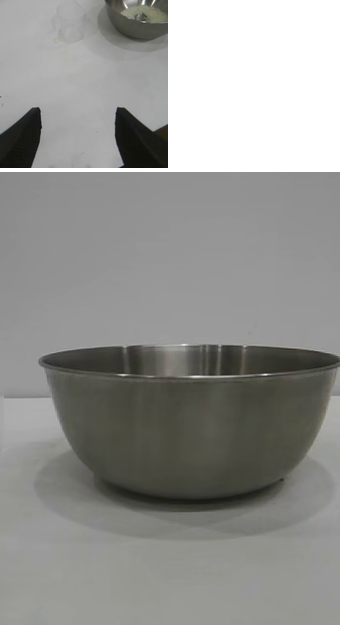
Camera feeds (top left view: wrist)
Measured from the camera, the farther of the rice at column 146, row 14 and the spot at pixel column 92, row 130 is the rice at column 146, row 14.
The scene depth at the spot at pixel column 101, row 152 is 0.313 m.
The Euclidean distance from the rice at column 146, row 14 to the spot at pixel column 161, row 130 measures 0.315 m.
